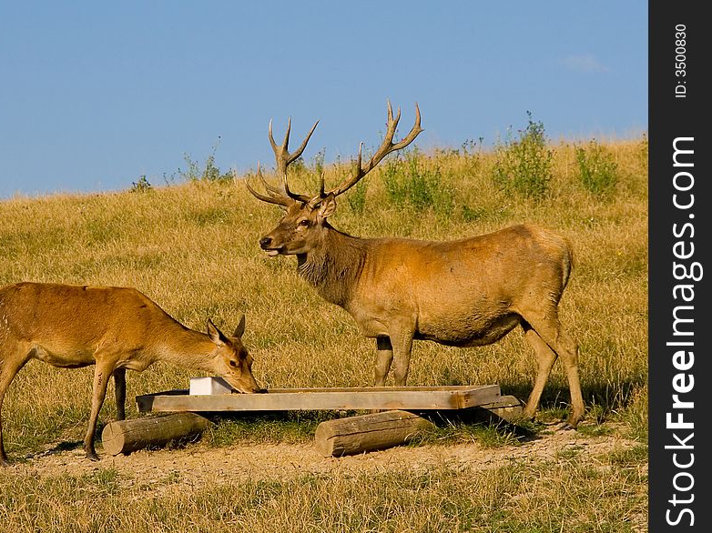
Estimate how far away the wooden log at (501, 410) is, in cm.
1798.4
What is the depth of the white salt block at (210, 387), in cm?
1885.9
